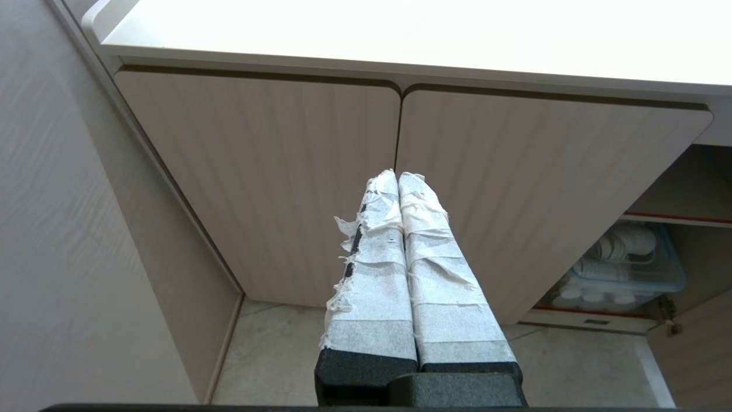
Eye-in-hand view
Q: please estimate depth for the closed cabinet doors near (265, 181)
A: around 72.3cm
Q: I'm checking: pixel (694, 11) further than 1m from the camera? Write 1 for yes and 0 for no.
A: 0
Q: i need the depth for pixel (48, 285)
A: around 54.4cm
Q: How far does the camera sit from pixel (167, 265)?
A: around 84.1cm
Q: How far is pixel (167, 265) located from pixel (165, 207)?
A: around 13.4cm
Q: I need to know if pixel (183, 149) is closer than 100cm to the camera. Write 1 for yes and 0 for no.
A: 1
